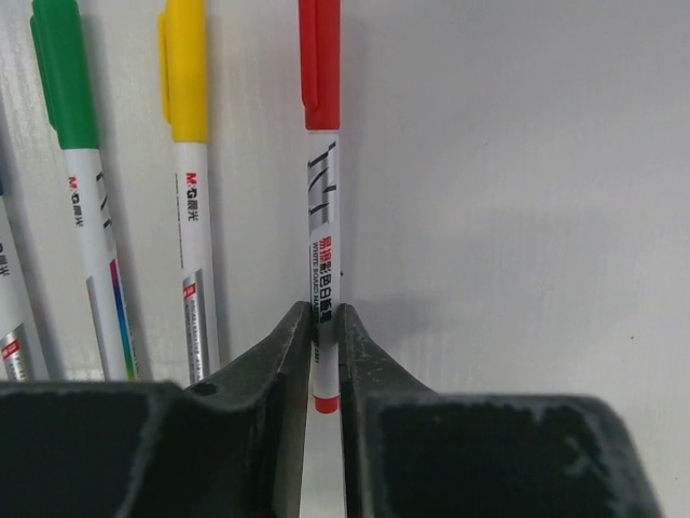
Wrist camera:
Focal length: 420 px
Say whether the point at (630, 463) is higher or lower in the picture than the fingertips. lower
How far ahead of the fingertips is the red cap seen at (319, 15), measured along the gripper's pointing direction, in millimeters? 51 millimeters
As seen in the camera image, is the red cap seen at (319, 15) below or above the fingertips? above
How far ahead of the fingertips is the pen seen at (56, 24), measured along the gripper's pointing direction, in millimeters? 46 millimeters
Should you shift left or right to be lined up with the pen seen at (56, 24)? left
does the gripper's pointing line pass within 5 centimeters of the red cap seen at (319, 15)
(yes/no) no
